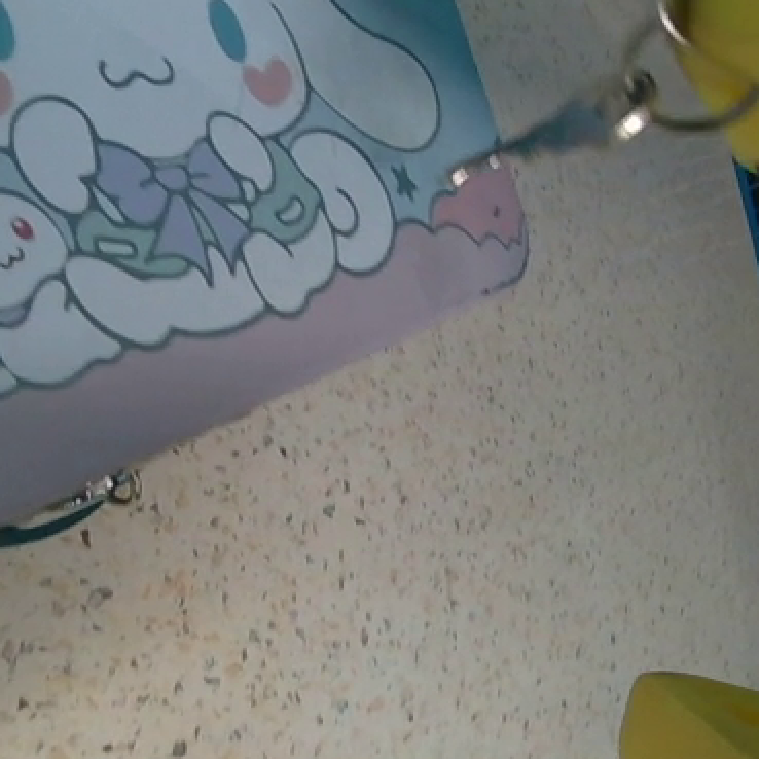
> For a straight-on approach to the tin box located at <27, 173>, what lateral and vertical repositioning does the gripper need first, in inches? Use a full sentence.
Depth aside, aligning with the tin box located at <27, 173> needs a move of 1.0 inches left and 2.3 inches up.
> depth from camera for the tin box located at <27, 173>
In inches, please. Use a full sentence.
The distance between the lens and the tin box located at <27, 173> is 3.1 inches.
